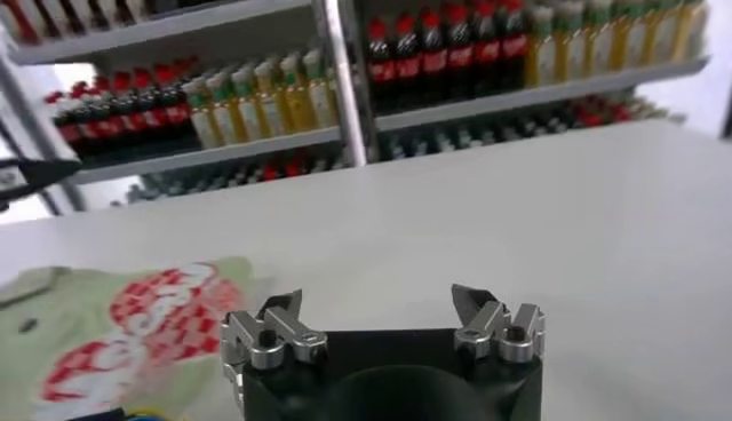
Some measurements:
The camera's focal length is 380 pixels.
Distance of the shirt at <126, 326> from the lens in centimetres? 30.1
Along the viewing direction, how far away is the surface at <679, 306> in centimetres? 26.0
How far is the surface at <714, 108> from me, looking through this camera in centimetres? 150.9
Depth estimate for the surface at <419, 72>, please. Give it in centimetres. 104.5
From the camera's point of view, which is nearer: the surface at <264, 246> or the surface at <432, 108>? surface at <264, 246>
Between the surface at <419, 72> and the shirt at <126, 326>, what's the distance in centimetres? 94.7
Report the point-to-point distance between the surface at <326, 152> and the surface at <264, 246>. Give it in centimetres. 93.5
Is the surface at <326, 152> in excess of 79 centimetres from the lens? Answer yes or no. Yes
